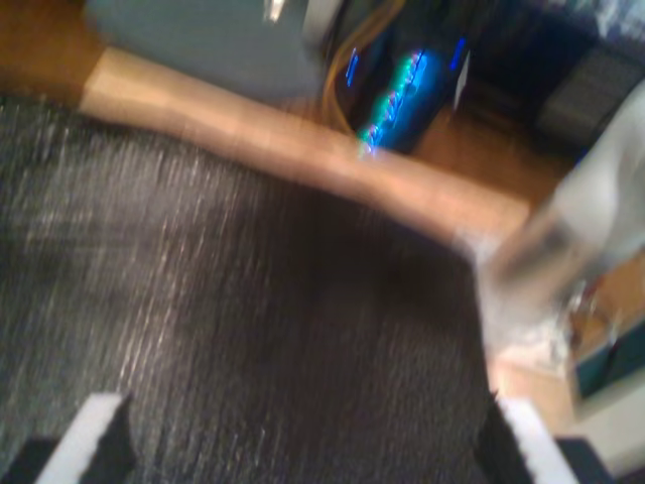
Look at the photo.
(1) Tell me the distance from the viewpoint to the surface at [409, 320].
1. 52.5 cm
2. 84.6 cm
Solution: 1
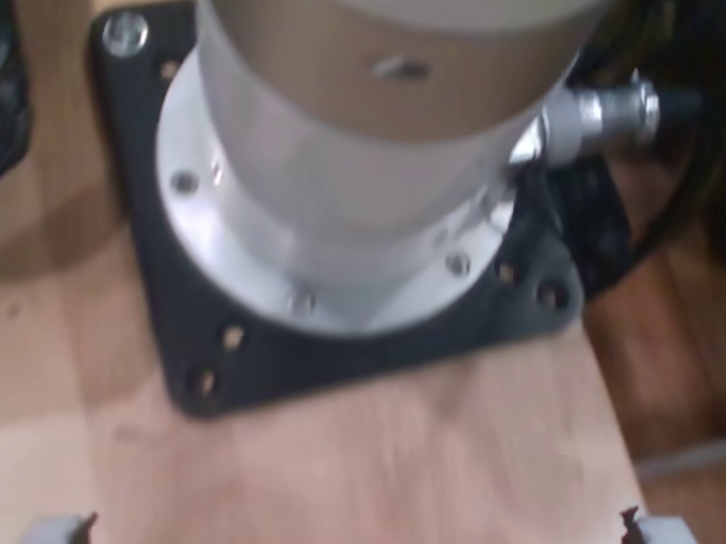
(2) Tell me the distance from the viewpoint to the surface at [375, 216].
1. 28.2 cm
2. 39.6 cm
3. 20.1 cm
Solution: 3
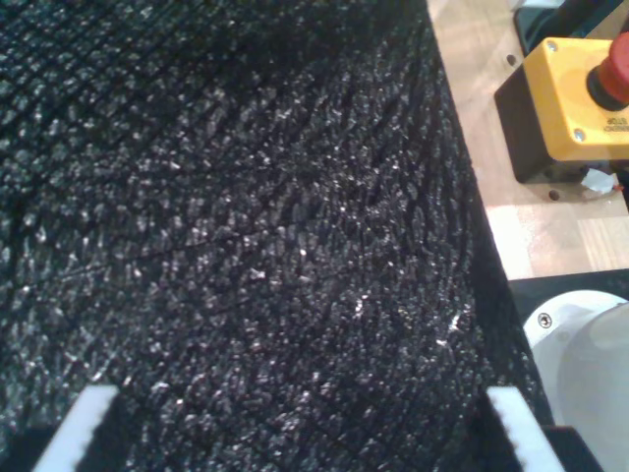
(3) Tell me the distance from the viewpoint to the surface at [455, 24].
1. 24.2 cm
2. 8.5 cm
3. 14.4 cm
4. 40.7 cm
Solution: 4
